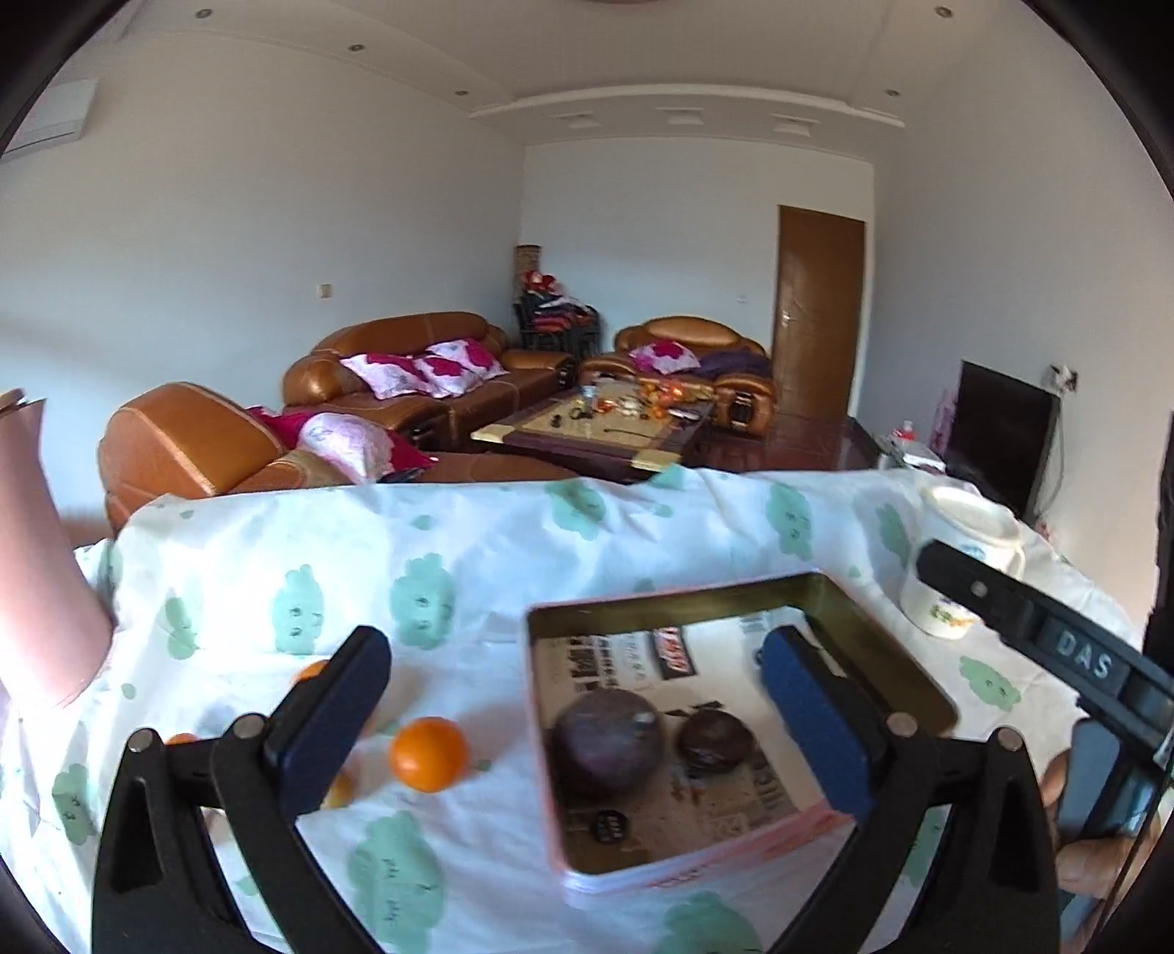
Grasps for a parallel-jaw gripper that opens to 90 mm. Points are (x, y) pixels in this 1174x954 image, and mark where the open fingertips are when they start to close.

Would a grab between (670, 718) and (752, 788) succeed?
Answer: Yes

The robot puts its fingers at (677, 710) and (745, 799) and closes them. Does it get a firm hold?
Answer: Yes

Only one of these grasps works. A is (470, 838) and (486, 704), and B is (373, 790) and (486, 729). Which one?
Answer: B

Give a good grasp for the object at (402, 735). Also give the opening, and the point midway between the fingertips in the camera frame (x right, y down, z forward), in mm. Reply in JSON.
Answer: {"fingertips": [[376, 781], [489, 743]], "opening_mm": 60, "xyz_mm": [-67, 124, 180]}

